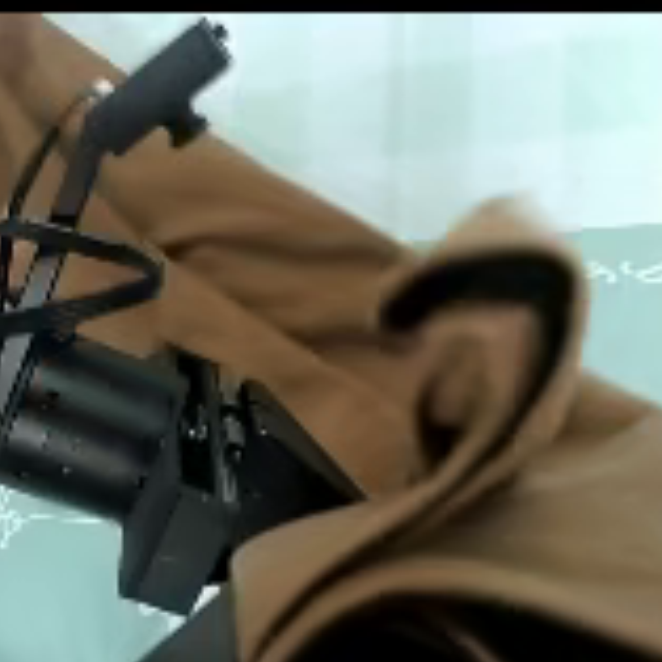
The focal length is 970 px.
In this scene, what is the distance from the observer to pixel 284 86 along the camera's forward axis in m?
0.486

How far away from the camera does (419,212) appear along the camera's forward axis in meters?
0.451

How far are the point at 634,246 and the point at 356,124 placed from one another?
14.0 cm

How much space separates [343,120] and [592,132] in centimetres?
11.4

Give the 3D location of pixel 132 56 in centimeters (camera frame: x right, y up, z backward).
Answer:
(-10.6, 14.5, -52.2)

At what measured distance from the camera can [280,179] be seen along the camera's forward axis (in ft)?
1.570

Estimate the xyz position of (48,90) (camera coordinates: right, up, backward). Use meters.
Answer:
(-0.143, 0.121, -0.491)

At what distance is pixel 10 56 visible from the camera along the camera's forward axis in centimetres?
49.5

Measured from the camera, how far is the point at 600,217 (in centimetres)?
42.4

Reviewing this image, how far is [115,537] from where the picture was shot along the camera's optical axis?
19.45 inches

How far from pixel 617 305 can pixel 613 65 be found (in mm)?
102

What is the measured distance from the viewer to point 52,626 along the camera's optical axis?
1.652ft

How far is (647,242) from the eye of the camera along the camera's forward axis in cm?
41.7

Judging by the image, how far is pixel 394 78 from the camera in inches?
18.35

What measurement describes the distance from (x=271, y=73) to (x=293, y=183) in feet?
0.192

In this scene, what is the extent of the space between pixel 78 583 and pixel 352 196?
0.814 feet

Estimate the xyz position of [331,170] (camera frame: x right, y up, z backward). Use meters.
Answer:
(0.000, 0.076, -0.471)

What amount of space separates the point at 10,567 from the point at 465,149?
12.83 inches
